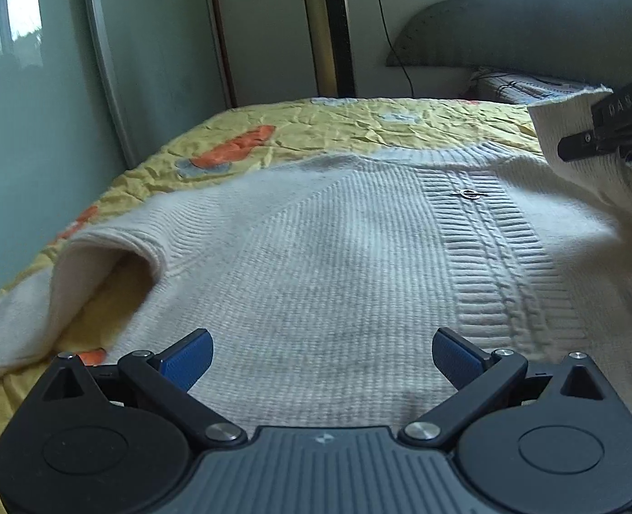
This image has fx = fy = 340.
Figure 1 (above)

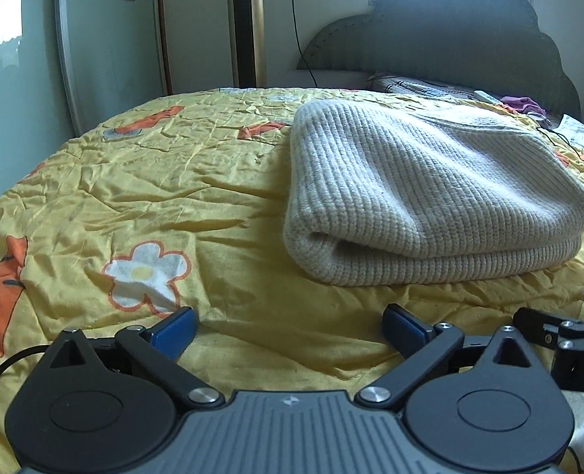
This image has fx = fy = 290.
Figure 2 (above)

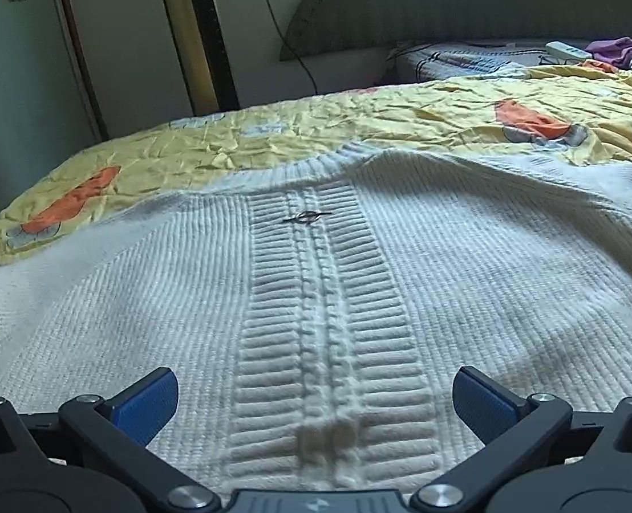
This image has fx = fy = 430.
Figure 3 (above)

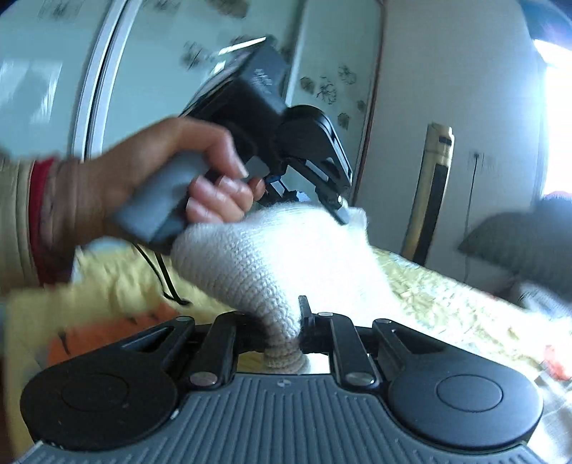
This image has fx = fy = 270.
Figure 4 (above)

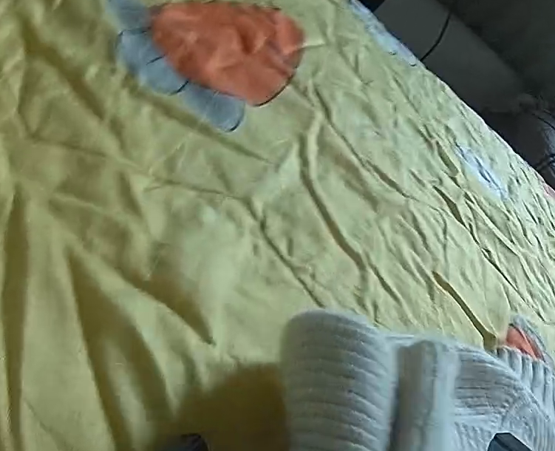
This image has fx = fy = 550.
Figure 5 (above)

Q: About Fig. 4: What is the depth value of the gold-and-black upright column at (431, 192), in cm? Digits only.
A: 97.1
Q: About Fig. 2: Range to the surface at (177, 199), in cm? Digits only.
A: 24.4
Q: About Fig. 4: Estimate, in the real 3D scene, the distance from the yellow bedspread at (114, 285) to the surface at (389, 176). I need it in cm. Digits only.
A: 160.0
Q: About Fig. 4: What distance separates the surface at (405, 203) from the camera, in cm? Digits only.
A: 149.6
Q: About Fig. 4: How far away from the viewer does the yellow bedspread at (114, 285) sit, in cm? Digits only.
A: 31.9
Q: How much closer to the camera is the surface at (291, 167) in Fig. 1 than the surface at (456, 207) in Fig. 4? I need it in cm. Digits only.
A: 88.8
